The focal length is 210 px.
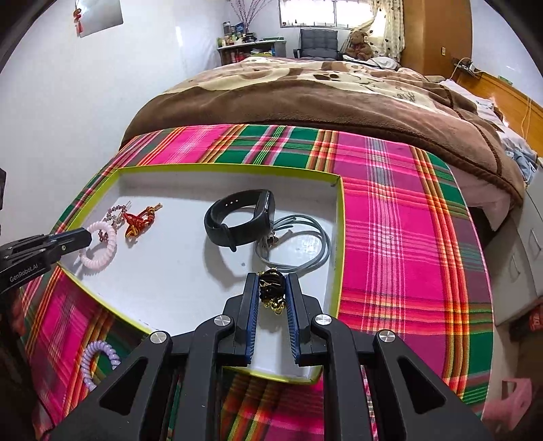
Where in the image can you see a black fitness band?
(238, 217)

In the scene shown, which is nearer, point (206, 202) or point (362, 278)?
point (362, 278)

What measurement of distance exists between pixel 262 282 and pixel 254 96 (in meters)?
0.66

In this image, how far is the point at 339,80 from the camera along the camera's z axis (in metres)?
0.70

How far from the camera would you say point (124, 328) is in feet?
0.40

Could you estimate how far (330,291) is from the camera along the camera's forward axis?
126 millimetres

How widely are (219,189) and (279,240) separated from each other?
83 millimetres

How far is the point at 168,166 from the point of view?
0.668ft

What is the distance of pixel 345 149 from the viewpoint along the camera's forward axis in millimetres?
244

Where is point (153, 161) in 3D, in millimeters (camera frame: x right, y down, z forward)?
(-184, -104, 281)

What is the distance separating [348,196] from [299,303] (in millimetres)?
137

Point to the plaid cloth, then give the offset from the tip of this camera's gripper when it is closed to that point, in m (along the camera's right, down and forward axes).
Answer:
[400,217], offset (0.122, -0.046, 0.039)

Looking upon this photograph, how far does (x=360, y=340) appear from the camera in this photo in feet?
0.21

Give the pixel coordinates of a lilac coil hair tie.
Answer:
[98,358]

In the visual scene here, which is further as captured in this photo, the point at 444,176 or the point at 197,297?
the point at 444,176

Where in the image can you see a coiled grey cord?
(299, 241)

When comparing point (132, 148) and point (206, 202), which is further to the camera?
point (132, 148)

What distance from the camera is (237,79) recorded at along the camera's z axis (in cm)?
69.7

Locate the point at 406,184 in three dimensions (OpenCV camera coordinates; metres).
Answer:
(0.154, -0.049, 0.196)

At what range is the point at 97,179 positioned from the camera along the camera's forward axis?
273 millimetres

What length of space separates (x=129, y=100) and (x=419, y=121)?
1.78 m
